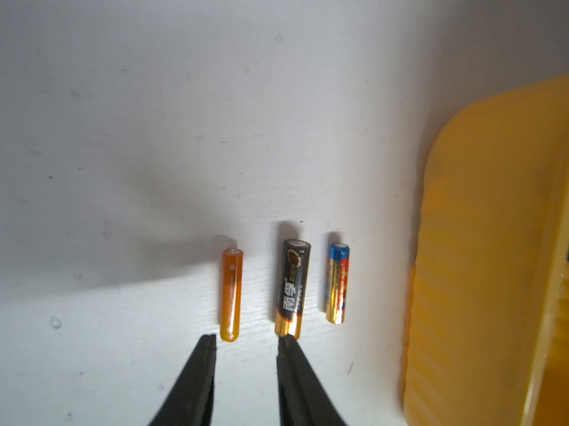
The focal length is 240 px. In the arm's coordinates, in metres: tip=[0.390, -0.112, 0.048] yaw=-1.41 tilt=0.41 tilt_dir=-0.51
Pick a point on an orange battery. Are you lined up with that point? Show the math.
Orange battery: at (230, 295)
Going straight down, the gripper lands at: (236, 308)
Gap right in the image ~ -0.003 m
Gap up in the image ~ 0.007 m
Image right, in the arm's axes = (cos(yaw), sin(yaw)) = (cos(-1.41), sin(-1.41)) = (0.160, -0.987)
Image up, in the arm's axes = (-sin(yaw), cos(yaw)) = (0.987, 0.160)
Move = gap right * image right + gap up * image up = -0.003 * (0.160, -0.987) + 0.007 * (0.987, 0.160) = (0.006, 0.004) m
Target = tip + move = (0.390, -0.112) + (0.006, 0.004) = (0.396, -0.108) m
Distance to move = sqrt(0.006**2 + 0.004**2) = 0.007 m
Lined up (within 0.02 m)? 0.007 < 0.02, so yes
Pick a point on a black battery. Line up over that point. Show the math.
Black battery: at (293, 287)
Going straight down, the gripper lands at: (236, 308)
Gap right in the image ~ 0.028 m
Gap up in the image ~ 0.010 m
Image right, in the arm's axes = (cos(yaw), sin(yaw)) = (cos(-1.41), sin(-1.41)) = (0.160, -0.987)
Image up, in the arm's axes = (-sin(yaw), cos(yaw)) = (0.987, 0.160)
Move = gap right * image right + gap up * image up = 0.028 * (0.160, -0.987) + 0.010 * (0.987, 0.160) = (0.014, -0.026) m
Target = tip + move = (0.390, -0.112) + (0.014, -0.026) = (0.404, -0.138) m
Distance to move = sqrt(0.014**2 + (-0.026)**2) = 0.030 m
Lined up before the move (within 0.02 m)? 0.030 >= 0.02, so no
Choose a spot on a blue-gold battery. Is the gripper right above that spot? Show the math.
Blue-gold battery: at (338, 283)
Going straight down, the gripper lands at: (236, 308)
Gap right in the image ~ 0.057 m
Gap up in the image ~ 0.006 m
Image right, in the arm's axes = (cos(yaw), sin(yaw)) = (cos(-1.41), sin(-1.41)) = (0.160, -0.987)
Image up, in the arm's axes = (-sin(yaw), cos(yaw)) = (0.987, 0.160)
Move = gap right * image right + gap up * image up = 0.057 * (0.160, -0.987) + 0.006 * (0.987, 0.160) = (0.015, -0.055) m
Target = tip + move = (0.390, -0.112) + (0.015, -0.055) = (0.405, -0.167) m
Distance to move = sqrt(0.015**2 + (-0.055)**2) = 0.057 m
Lined up (within 0.02 m)? 0.057 >= 0.02, so no
